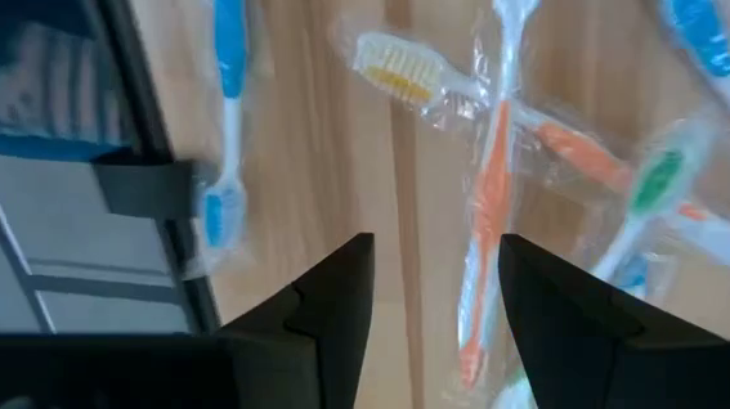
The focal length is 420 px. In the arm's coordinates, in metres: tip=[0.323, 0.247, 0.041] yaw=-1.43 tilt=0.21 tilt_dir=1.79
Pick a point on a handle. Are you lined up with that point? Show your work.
Handle: pixel (690, 10)
Spot straight below the gripper: (455, 179)
Error right in the image ≈ 0.064 m
Error up in the image ≈ 0.059 m
Image right, in the arm's axes = (cos(yaw), sin(yaw)) = (cos(-1.43), sin(-1.43)) = (0.140, -0.990)
Image up, in the arm's axes = (-sin(yaw), cos(yaw)) = (0.990, 0.140)
Move = error right · image right + error up · image up = 0.064 · (0.140, -0.990) + 0.059 · (0.990, 0.140) = (0.067, -0.055) m
Target = tip + move = (0.323, 0.247) + (0.067, -0.055) = (0.390, 0.192) m
Distance to move = √(0.067² + (-0.055)²) = 0.087 m
Lined up (within 0.02 m)? 0.087 ≥ 0.02, so no
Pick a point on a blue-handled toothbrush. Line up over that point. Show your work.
Blue-handled toothbrush: pixel (224, 197)
Spot straight below the gripper: (455, 179)
Error right in the image ≈ -0.090 m
Error up in the image ≈ -0.011 m
Image right, in the arm's axes = (cos(yaw), sin(yaw)) = (cos(-1.43), sin(-1.43)) = (0.140, -0.990)
Image up, in the arm's axes = (-sin(yaw), cos(yaw)) = (0.990, 0.140)
Move = error right · image right + error up · image up = -0.090 · (0.140, -0.990) + (-0.011) · (0.990, 0.140) = (-0.023, 0.088) m
Target = tip + move = (0.323, 0.247) + (-0.023, 0.088) = (0.300, 0.335) m
Distance to move = √((-0.023)² + 0.088²) = 0.091 m
Lined up to begin with (within 0.02 m)? 0.091 ≥ 0.02, so no
